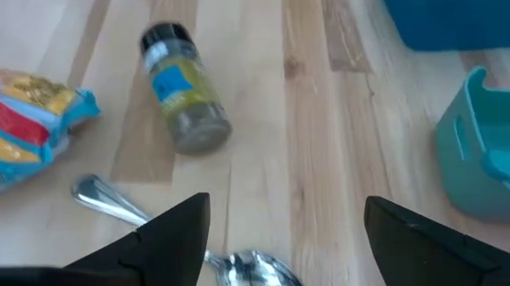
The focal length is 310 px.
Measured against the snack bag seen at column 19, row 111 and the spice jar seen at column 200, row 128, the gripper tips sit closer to the spice jar.
